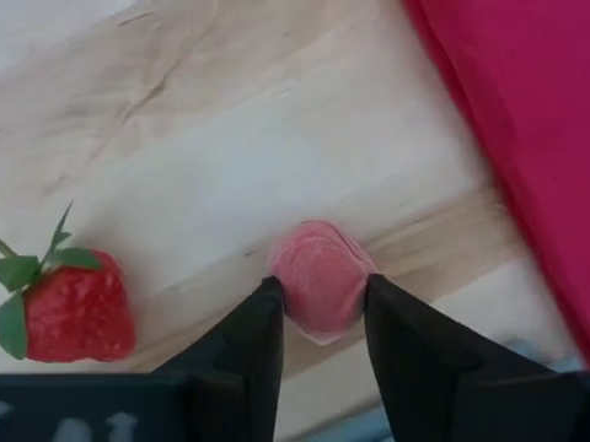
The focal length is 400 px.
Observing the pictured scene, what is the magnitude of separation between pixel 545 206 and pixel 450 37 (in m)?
0.06

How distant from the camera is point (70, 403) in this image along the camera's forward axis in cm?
3.5

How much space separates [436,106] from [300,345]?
0.307 ft

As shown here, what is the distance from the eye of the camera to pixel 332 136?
13.6cm

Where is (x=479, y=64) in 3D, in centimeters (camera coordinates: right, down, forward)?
(6.0, -5.1, 13.0)

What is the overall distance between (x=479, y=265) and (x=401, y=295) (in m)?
0.06

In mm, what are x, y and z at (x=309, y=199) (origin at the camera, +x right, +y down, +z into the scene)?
(5, -7, 135)

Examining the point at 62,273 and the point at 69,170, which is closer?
the point at 62,273

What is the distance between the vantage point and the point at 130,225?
0.13 metres

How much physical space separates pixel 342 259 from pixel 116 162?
8.2 centimetres

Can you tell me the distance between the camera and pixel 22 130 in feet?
0.43

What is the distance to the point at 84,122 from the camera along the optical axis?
133mm

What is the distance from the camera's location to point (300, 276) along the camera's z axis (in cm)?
11.5

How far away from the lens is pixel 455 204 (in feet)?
0.45

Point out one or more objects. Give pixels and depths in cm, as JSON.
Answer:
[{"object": "red strawberry", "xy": [75, 310], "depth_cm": 10.2}]

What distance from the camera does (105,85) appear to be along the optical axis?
13.4 centimetres

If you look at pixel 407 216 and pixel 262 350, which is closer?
pixel 262 350
